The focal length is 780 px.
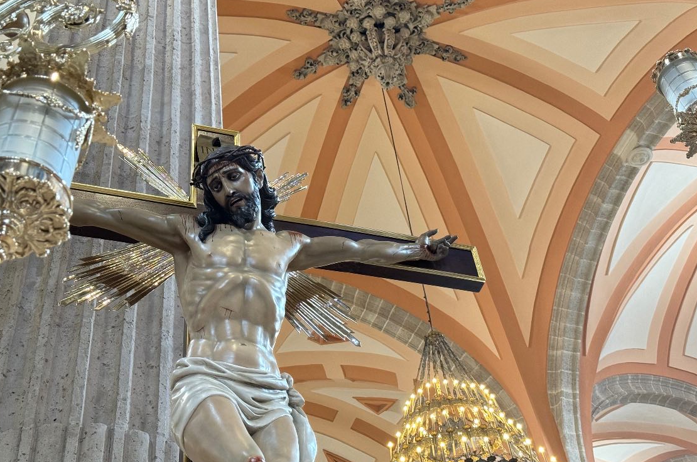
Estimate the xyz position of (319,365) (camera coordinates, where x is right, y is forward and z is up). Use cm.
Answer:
(-38, 1041, -180)

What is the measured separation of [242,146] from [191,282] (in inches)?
14.8

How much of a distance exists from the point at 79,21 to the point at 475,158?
24.9 ft

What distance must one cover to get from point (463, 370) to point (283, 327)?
3467 millimetres

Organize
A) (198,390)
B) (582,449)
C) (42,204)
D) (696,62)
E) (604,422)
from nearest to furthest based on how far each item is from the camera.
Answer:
(42,204) → (198,390) → (696,62) → (582,449) → (604,422)

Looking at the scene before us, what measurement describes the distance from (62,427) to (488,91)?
7.36m

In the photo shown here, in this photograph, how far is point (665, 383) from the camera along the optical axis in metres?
10.2

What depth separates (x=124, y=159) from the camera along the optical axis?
211 centimetres

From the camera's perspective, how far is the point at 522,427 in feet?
27.0

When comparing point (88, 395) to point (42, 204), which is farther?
point (88, 395)

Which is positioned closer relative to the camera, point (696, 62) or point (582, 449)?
point (696, 62)

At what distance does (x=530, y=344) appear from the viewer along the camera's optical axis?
28.8ft

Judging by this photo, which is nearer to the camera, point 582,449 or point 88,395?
point 88,395

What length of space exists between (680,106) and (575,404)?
4548mm

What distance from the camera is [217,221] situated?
1.87 m

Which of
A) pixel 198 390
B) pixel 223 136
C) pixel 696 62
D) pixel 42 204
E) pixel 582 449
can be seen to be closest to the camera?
pixel 42 204

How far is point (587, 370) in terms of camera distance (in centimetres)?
889

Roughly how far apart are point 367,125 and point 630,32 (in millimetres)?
2940

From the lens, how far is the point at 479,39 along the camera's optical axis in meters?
8.17

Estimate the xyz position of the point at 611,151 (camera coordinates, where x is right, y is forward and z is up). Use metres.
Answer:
(2.79, 8.26, 0.84)

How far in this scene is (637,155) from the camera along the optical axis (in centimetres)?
812

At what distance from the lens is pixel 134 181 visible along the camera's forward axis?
7.93 ft

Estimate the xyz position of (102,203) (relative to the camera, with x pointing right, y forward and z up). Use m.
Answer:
(-0.60, 1.90, 0.07)
